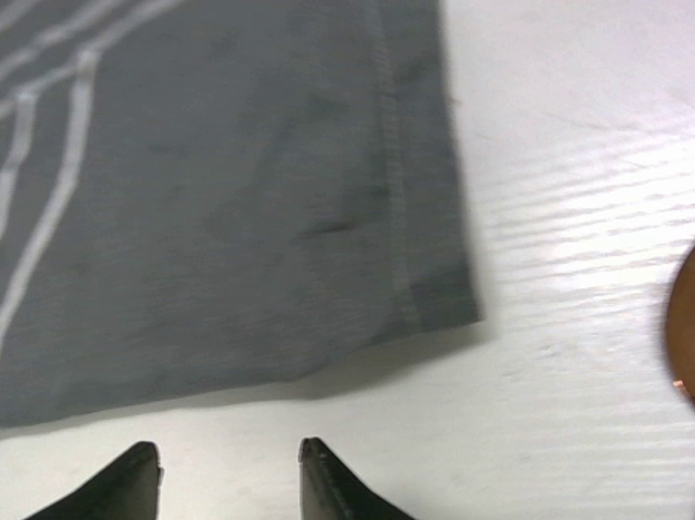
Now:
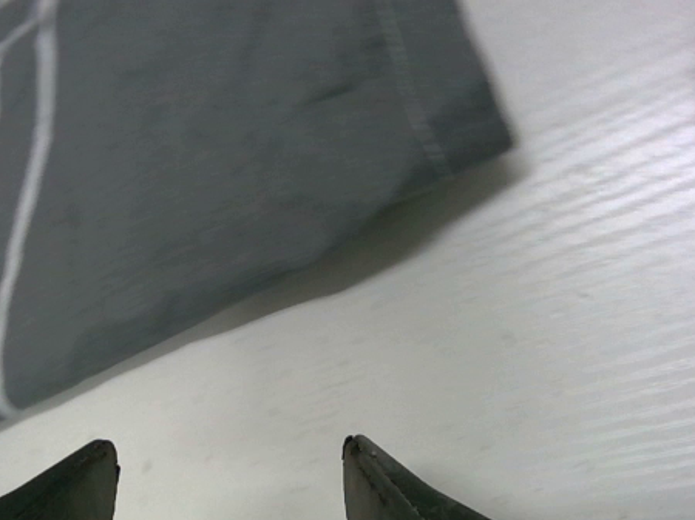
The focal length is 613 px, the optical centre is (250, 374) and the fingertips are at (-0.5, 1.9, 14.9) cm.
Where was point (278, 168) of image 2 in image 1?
[277, 283]
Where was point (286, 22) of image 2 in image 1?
[306, 148]
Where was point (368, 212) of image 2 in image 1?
[345, 351]
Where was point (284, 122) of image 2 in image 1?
[289, 242]
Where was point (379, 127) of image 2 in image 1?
[369, 272]
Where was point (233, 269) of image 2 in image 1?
[223, 360]
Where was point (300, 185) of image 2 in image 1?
[293, 305]
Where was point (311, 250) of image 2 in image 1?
[292, 367]
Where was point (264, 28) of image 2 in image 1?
[286, 147]
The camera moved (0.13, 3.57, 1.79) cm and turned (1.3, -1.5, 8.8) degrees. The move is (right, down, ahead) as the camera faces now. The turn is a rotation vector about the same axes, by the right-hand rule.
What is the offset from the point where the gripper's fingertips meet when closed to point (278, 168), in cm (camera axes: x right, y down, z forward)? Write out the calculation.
In image 1: (277, 283)
Lens distortion: small
Corrected for the turn = (277, 283) rotated by (-1.3, 1.5, -8.8) degrees = (280, 293)
Parallax in y = 293 − 168 = 125 px
Pixels from centre = 293 − 374 = -81 px
Depth = (focal length × move down − pixels from centre × move ahead) / parallax = (613 × 3.57 − (-81) × 1.79) / 125 = (2188.41 − (-144.99)) / 125 = 2333.4 / 125 = 18.7 cm
Right of the camera = (x − centre x) × depth / focal length = (278 − 250) × 18.7 / 613 = 0.9 cm
Down from the camera = (y − centre y) × depth / focal length = (168 − 374) × 18.7 / 613 = -6.3 cm
Offset = (right, down, depth) − fingertips = (0.9, -6.3, 18.7) − (-0.5, 1.9, 14.9) = (1.4, -8.2, 3.8) cm
Between the fingers? no
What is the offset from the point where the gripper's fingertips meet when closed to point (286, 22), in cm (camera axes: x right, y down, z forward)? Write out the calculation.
In image 1: (306, 148)
Lens distortion: small
Corrected for the turn = (306, 148) rotated by (-1.3, 1.5, -8.8) degrees = (288, 156)
Parallax in y = 156 − 22 = 134 px
Pixels from centre = 156 − 374 = -218 px
Depth = (focal length × move down − pixels from centre × move ahead) / parallax = (613 × 3.57 − (-218) × 1.79) / 134 = (2188.41 − (-390.22)) / 134 = 2578.63 / 134 = 19.2 cm
Right of the camera = (x − centre x) × depth / focal length = (286 − 250) × 19.2 / 613 = 1.1 cm
Down from the camera = (y − centre y) × depth / focal length = (22 − 374) × 19.2 / 613 = -11.0 cm
Offset = (right, down, depth) − fingertips = (1.1, -11.0, 19.2) − (-0.5, 1.9, 14.9) = (1.6, -12.9, 4.3) cm
Between the fingers? no
